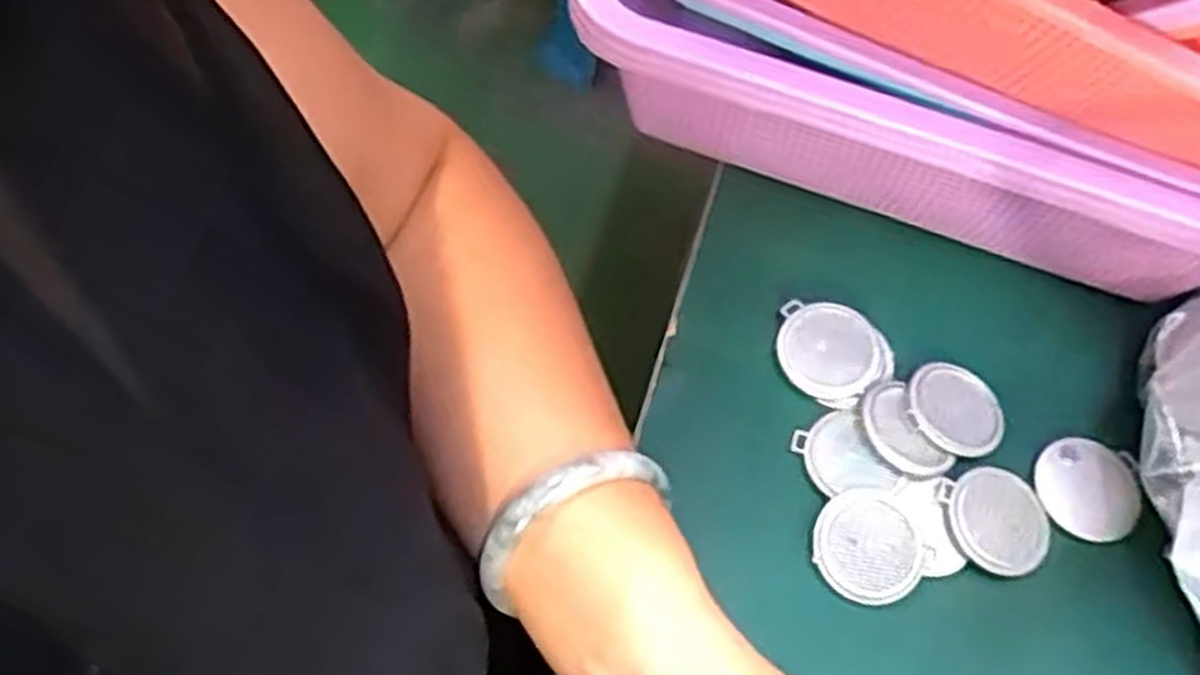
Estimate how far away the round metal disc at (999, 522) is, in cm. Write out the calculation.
Endpoints: (999, 468), (999, 576)
Actual size ≈ 4.1 cm
Size in pixels = 576 − 468 = 108 px
Focal length ≈ 970 px
Depth = focal length × actual size / size in pixels = 970 × 4.1 / 108 = 36.8 cm
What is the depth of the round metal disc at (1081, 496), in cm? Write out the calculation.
Endpoints: (1034, 491), (1141, 491)
Actual size ≈ 4.1 cm
Size in pixels = 1141 − 1034 = 107 px
Depth = focal length × actual size / size in pixels = 970 × 4.1 / 107 = 37.2 cm
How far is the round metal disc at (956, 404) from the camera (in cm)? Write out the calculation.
Endpoints: (908, 411), (1003, 411)
Actual size ≈ 3.7 cm
Size in pixels = 1003 − 908 = 95 px
Depth = focal length × actual size / size in pixels = 970 × 3.7 / 95 = 37.8 cm
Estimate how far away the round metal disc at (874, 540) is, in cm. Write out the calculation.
Endpoints: (868, 488), (868, 605)
Actual size ≈ 4.3 cm
Size in pixels = 605 − 488 = 117 px
Depth = focal length × actual size / size in pixels = 970 × 4.3 / 117 = 35.6 cm
